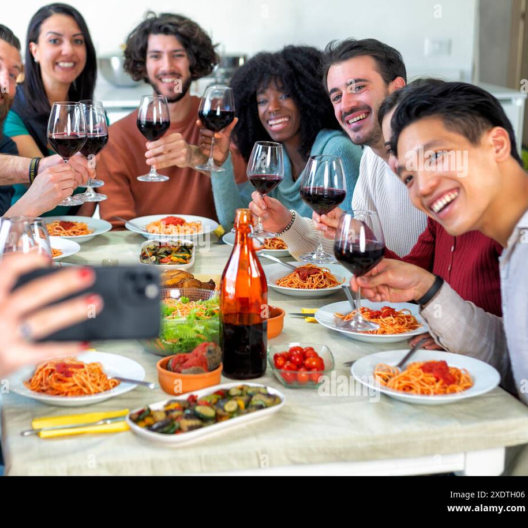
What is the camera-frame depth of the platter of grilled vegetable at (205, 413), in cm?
116.8
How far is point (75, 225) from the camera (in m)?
2.576
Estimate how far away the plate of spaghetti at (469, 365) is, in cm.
128.9
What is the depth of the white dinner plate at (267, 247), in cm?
245.7
